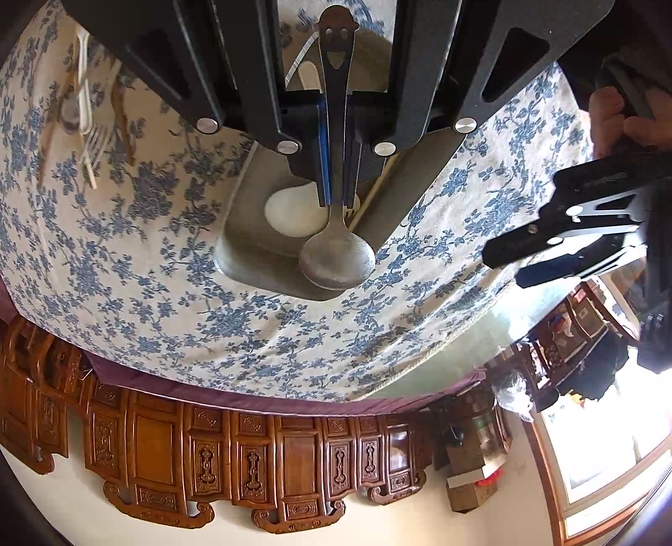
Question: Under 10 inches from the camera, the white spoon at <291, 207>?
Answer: Yes.

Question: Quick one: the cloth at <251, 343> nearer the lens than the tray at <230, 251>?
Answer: No.

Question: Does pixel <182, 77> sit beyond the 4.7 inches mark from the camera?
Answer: No.

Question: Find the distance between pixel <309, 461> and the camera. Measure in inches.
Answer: 40.9 inches.

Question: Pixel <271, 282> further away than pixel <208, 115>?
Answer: Yes.

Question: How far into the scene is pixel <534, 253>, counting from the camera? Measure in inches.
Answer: 4.5 inches.

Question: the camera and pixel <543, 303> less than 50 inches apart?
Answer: Yes.

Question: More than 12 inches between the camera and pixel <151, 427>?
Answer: Yes.

